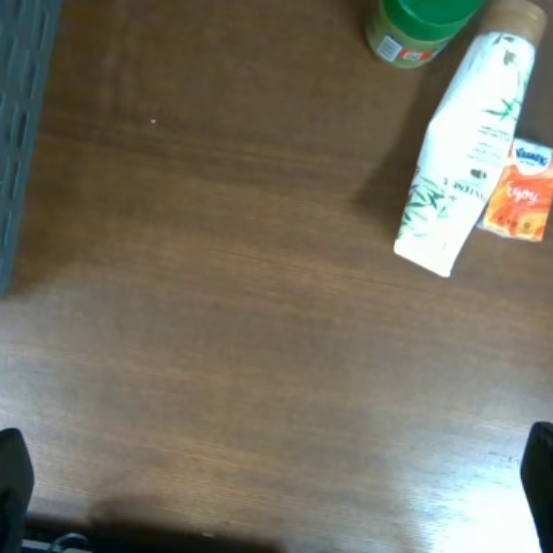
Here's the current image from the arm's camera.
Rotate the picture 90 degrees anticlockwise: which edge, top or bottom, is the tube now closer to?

Top

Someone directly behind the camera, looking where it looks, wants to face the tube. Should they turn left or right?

Right

